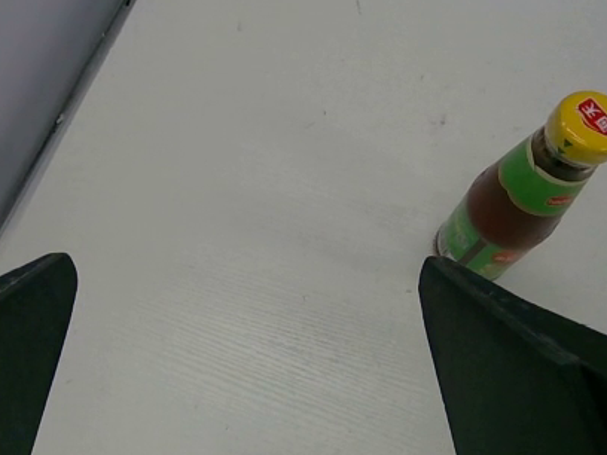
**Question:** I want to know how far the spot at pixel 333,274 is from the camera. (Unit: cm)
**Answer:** 42.0 centimeters

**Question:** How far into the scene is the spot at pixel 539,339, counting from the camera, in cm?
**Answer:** 9.2 centimeters

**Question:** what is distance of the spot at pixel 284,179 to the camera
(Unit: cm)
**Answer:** 44.6 centimeters

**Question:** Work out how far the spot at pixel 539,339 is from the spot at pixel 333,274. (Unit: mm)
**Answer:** 328 millimeters

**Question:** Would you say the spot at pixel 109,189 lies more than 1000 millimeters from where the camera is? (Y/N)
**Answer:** N

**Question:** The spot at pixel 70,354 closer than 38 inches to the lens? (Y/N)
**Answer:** Y

